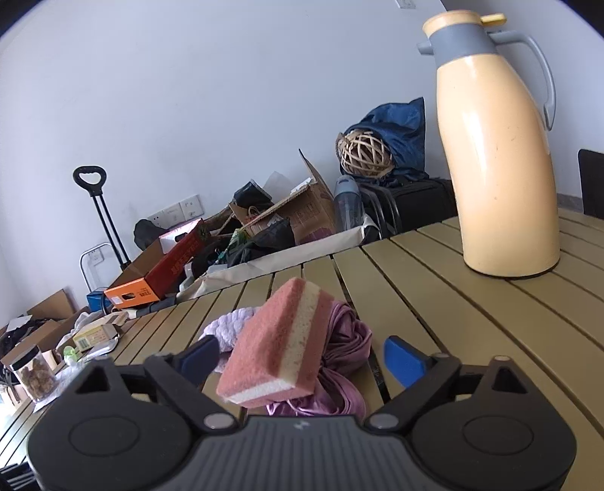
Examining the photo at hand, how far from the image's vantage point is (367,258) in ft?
1.556

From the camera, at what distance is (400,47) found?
875 millimetres

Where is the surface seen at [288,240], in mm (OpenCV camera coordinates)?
(-33, -73, 635)

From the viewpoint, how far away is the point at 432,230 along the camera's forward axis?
501 mm

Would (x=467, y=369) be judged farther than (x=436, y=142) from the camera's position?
No

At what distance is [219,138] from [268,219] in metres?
0.536

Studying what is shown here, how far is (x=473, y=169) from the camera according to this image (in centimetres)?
24.9

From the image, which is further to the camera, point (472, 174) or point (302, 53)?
point (302, 53)

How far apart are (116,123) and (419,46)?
1.288 m

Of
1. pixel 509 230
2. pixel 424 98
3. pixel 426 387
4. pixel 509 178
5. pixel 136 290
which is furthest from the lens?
pixel 424 98

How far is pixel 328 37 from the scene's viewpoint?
0.867 m

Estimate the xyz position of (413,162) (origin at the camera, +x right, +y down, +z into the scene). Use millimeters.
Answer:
(372, -373, 844)

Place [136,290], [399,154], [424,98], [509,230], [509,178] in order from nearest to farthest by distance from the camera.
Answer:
[509,178]
[509,230]
[136,290]
[399,154]
[424,98]

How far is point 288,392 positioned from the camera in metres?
0.143

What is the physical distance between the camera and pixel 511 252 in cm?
24.7

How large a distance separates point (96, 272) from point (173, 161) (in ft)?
2.328

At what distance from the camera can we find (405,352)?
0.112m

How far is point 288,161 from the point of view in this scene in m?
1.040

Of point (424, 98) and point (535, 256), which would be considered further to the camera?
point (424, 98)

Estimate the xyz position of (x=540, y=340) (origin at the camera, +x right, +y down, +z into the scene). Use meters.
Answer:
(0.195, 0.056, 0.164)

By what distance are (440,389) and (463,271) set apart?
11.92 inches

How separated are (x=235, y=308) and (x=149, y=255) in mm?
623

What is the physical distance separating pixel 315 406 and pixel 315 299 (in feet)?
0.231
